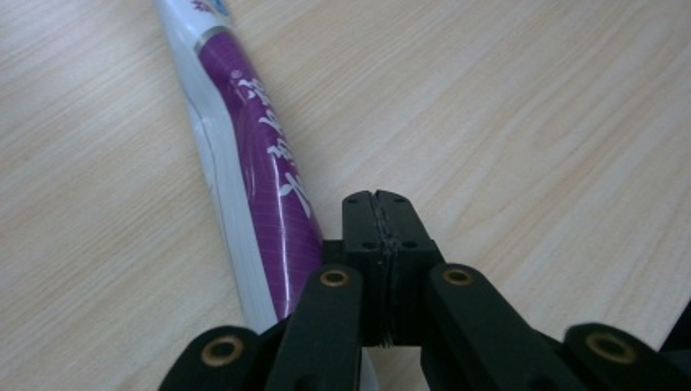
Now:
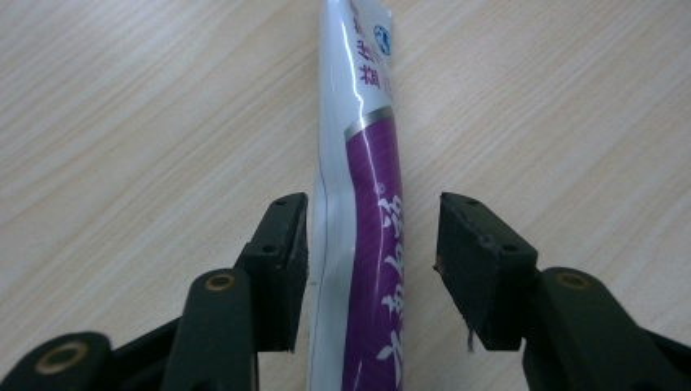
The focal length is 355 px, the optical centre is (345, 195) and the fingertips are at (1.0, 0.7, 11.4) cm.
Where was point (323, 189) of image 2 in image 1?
[194, 110]
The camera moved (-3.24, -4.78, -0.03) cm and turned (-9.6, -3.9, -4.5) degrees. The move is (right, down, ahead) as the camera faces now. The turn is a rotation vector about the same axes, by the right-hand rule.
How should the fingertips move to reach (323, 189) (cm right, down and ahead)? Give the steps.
Same point in image 1: (194, 110)
Lens distortion: small
Corrected for the turn = (194, 110) rotated by (9.6, 3.9, 4.5) degrees = (224, 36)
Parallax in y = 36 − 189 = -153 px
Pixels from centre = 36 − 195 = -159 px
Depth = (focal length × move down − pixels from centre × move ahead) ÷ parallax = (355 × (-4.78) − (-159) × (-0.03)) ÷ (-153) = (-1696.9 − 4.77) ÷ (-153) = -1701.67 ÷ (-153) = 11.1 cm
Right of the camera = (x − centre x) × depth ÷ focal length = (323 − 345) × 11.1 ÷ 355 = -0.7 cm
Down from the camera = (y − centre y) × depth ÷ focal length = (189 − 195) × 11.1 ÷ 355 = -0.2 cm
Offset = (right, down, depth) − fingertips = (-0.7, -0.2, 11.1) − (1.0, 0.7, 11.4) = (-1.7, -0.9, -0.3) cm
Would closing now pinch that exact spot? yes
